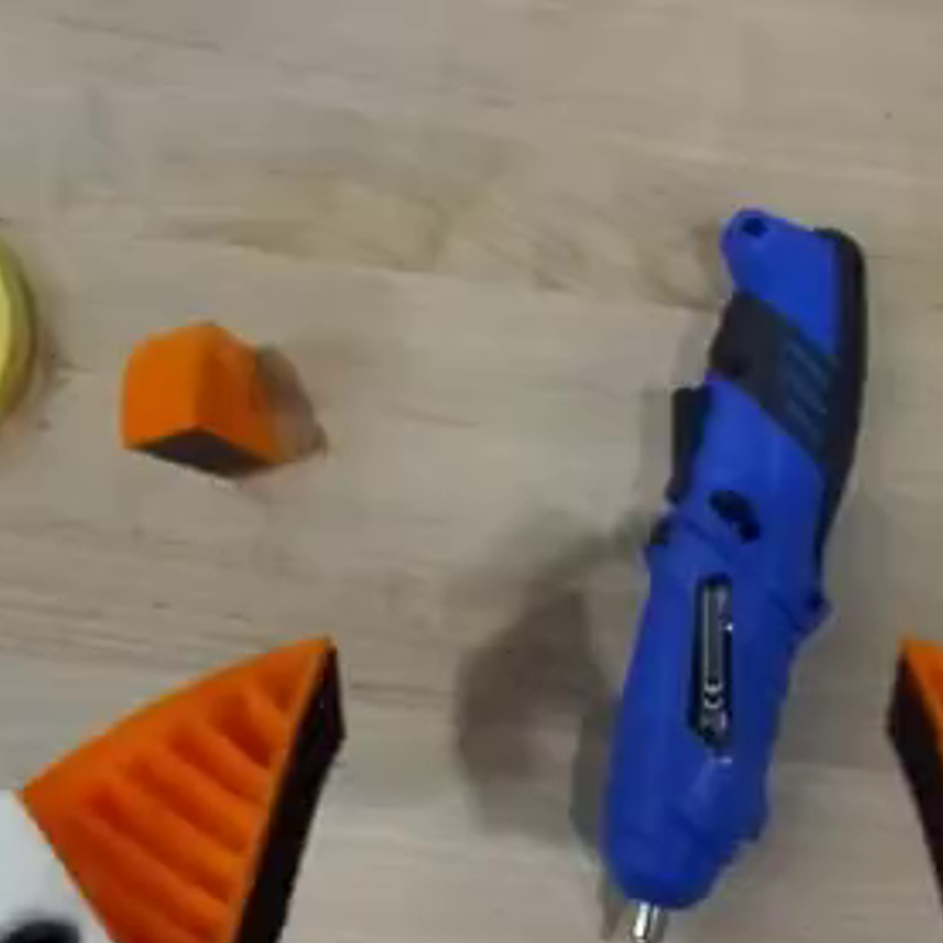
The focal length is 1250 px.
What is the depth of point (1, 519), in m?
0.398
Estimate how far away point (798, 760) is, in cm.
39.7
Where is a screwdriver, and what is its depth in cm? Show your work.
Position in the image: (740, 563)
Opposite edges: (673, 909), (800, 226)
Size in pixels = √((800 − 673)² + (909 − 226)²) = 695 px
Physical size ≈ 20.1 cm
Distance = focal length × physical size ÷ size in pixels = 1250 × 20.1 ÷ 695 = 36.2 cm
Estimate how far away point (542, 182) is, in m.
0.397
